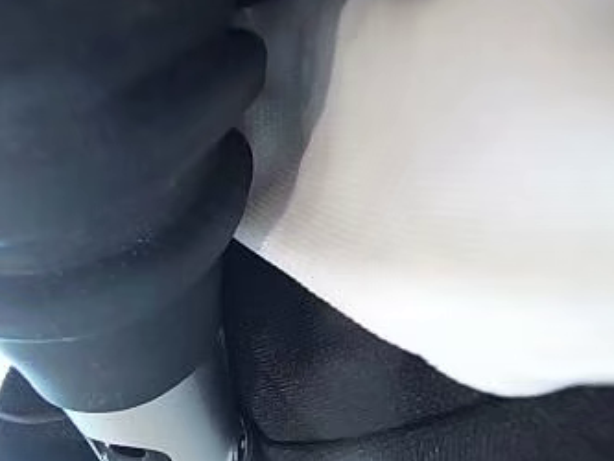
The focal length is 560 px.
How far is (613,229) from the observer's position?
65mm

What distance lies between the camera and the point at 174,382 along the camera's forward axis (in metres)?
0.08

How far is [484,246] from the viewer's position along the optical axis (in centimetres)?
7.4

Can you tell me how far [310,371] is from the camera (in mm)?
92

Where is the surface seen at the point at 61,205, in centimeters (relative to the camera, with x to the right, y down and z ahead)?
(-2.9, -0.3, 6.5)

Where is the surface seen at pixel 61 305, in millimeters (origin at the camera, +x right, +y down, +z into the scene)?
(-28, 8, 61)

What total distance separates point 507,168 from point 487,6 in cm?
2.3

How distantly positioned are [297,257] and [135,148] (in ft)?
0.10

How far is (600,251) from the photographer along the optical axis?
66mm

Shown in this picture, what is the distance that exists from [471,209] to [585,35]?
0.02 meters

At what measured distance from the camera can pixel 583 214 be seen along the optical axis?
0.07m

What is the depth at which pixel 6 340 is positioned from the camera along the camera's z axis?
0.210 feet

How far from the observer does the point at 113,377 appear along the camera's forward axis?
7.0 centimetres

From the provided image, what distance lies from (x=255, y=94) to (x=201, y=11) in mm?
24

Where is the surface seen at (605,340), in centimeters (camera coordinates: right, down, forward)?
(3.8, 1.4, 7.3)

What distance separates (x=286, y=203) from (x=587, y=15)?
0.04 meters

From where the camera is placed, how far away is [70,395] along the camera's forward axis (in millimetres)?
71
